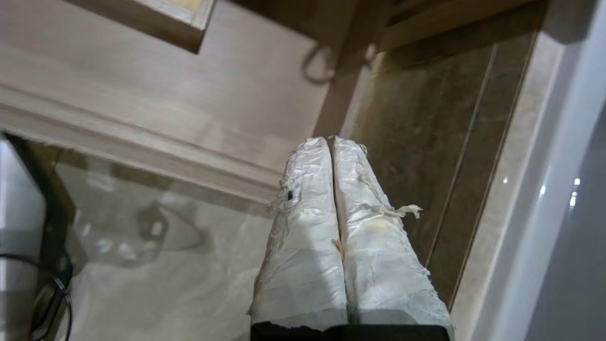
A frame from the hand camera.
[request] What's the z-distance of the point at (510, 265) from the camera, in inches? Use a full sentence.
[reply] The estimated depth of the point at (510, 265) from the camera is 17.1 in.
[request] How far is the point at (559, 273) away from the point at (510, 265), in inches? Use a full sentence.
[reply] Taking depth into account, the point at (559, 273) and the point at (510, 265) are 3.0 in apart.
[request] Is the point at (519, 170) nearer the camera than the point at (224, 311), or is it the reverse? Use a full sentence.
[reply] When the point at (519, 170) and the point at (224, 311) are compared by distance to the camera, the closer is the point at (519, 170).
